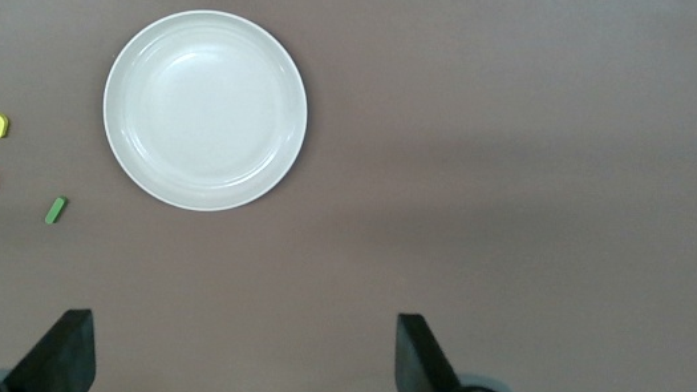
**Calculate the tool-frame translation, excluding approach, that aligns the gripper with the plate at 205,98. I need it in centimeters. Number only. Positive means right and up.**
(-6.5, 5.7)

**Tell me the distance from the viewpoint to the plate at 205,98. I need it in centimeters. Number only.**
52.1

